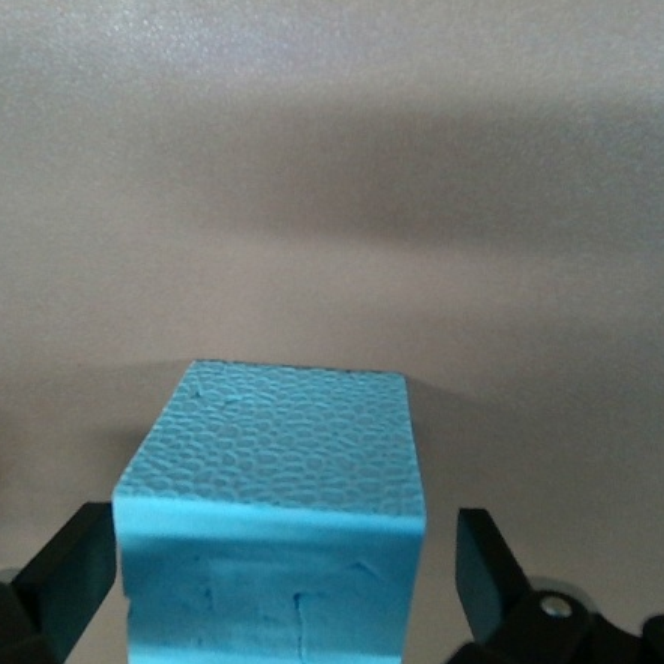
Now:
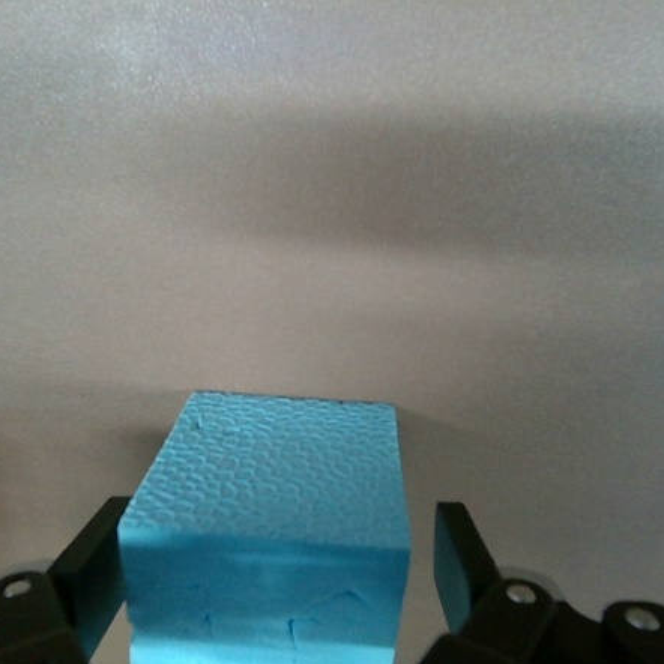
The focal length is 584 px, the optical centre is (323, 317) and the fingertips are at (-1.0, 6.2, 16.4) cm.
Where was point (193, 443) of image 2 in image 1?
[192, 411]
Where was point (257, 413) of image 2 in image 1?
[260, 382]
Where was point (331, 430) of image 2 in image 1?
[338, 399]
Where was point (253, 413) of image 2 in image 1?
[256, 382]
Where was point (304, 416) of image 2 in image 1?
[309, 385]
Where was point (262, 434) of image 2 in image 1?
[265, 403]
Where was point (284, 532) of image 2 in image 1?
[290, 501]
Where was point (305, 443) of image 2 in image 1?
[311, 412]
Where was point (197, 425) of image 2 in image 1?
[197, 394]
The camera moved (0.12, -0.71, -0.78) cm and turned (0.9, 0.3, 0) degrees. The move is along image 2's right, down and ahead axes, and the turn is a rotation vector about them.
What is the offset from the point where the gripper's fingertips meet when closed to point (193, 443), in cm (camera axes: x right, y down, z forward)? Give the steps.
Match in image 1: (192, 411)
Lens distortion: small
With the camera's turn undone = (192, 411) rotated by (-0.9, -0.3, 0) degrees = (188, 421)
Disparity in y = 421 - 443 = -22 px
Pixels from centre = 421 - 317 = 104 px
Depth = (focal length * move down - pixels from centre * move ahead) / disparity = (584 * (-0.71) - 104 * (-0.78)) / (-22) = (-414.64 - (-81.12)) / (-22) = -333.52 / (-22) = 15.2 cm
Right of the camera = (x - centre x) * depth / focal length = (193 - 323) * 15.2 / 584 = -3.4 cm
Down from the camera = (y - centre y) * depth / focal length = (443 - 317) * 15.2 / 584 = 3.3 cm
Offset = (right, down, depth) - fingertips = (-3.4, 3.3, 15.2) - (-1.0, 6.2, 16.4) = (-2.4, -2.9, -1.2) cm
Between the fingers? no
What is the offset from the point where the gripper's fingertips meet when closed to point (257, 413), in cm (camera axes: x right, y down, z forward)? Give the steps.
Match in image 1: (260, 382)
Lens distortion: small
With the camera's turn undone = (260, 382) rotated by (-0.9, -0.3, 0) degrees = (257, 391)
Disparity in y = 391 - 413 = -22 px
Pixels from centre = 391 - 317 = 74 px
Depth = (focal length * move down - pixels from centre * move ahead) / disparity = (584 * (-0.71) - 74 * (-0.78)) / (-22) = (-414.64 - (-57.72)) / (-22) = -356.92 / (-22) = 16.2 cm
Right of the camera = (x - centre x) * depth / focal length = (257 - 323) * 16.2 / 584 = -1.8 cm
Down from the camera = (y - centre y) * depth / focal length = (413 - 317) * 16.2 / 584 = 2.7 cm
Offset = (right, down, depth) - fingertips = (-1.8, 2.7, 16.2) - (-1.0, 6.2, 16.4) = (-0.8, -3.5, -0.2) cm
Between the fingers? no
